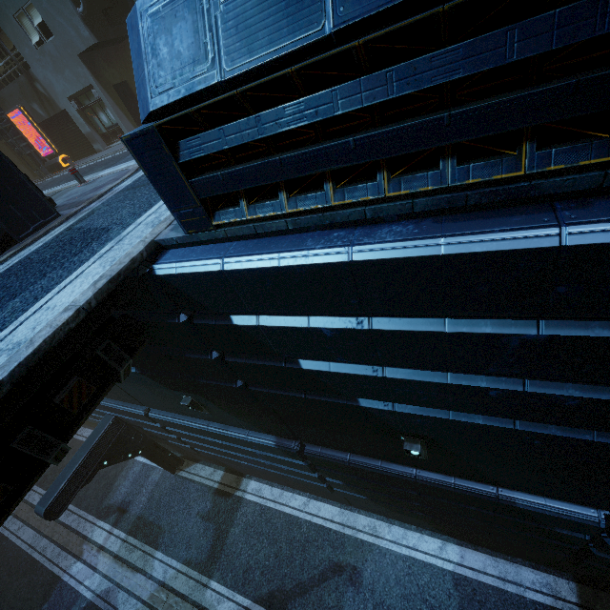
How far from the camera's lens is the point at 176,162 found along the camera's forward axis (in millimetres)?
3105

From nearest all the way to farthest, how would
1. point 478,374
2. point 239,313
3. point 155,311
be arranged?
1. point 478,374
2. point 239,313
3. point 155,311

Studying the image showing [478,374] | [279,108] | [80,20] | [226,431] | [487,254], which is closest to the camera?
[487,254]

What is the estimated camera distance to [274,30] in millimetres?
2223

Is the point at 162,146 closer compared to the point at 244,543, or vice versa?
the point at 162,146

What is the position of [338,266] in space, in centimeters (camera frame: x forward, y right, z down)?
(284, 31, -36)

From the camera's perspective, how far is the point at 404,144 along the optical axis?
233 centimetres

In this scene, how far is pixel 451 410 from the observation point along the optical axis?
4.02m

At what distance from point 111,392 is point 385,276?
11245mm

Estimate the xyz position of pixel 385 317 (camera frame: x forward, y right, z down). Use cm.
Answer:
(327, 86, 14)

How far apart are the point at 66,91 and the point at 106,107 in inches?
83.2

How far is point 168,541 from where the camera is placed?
42.7 feet

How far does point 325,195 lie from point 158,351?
4.69m

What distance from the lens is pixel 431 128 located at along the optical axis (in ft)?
7.22

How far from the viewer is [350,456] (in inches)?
287

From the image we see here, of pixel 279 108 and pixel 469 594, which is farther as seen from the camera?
pixel 469 594

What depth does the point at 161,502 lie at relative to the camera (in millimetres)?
14359

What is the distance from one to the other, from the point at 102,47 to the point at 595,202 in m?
22.7

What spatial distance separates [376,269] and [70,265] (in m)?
4.54

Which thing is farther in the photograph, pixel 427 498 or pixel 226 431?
pixel 226 431

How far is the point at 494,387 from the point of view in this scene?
3.40m

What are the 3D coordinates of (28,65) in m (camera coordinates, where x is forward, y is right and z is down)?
(17.48, -15.87, -13.74)

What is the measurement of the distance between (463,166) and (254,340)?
321 centimetres
